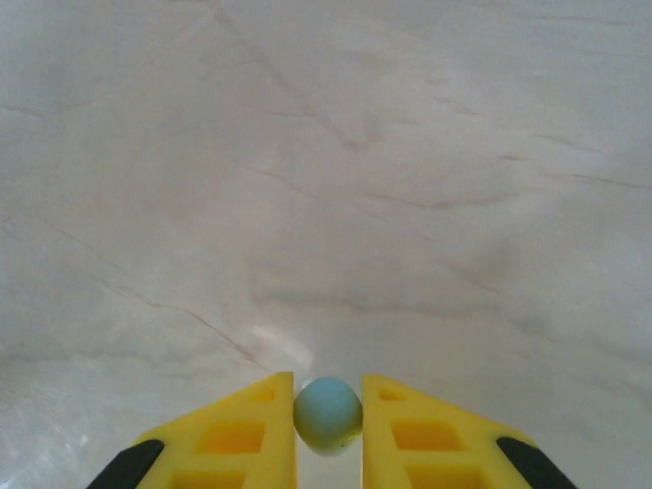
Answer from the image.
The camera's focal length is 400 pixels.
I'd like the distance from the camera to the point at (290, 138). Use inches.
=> 4.3 inches.
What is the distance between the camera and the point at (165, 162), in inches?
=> About 4.8 inches.
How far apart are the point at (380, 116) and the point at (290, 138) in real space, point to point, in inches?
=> Close to 1.0 inches.
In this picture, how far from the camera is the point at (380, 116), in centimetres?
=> Around 10.2 centimetres.
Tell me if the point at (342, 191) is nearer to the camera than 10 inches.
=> Yes.
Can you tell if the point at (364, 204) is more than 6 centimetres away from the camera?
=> Yes.
